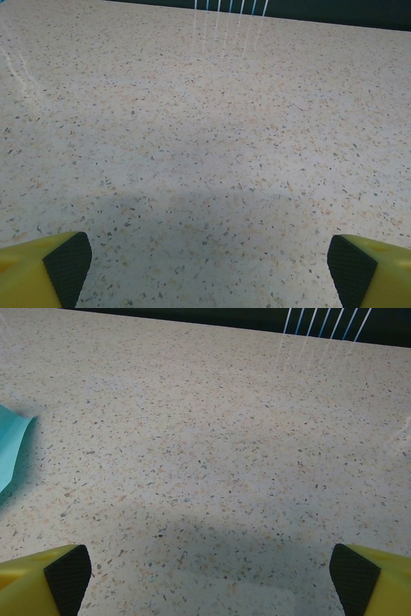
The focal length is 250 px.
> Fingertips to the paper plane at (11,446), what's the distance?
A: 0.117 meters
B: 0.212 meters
B
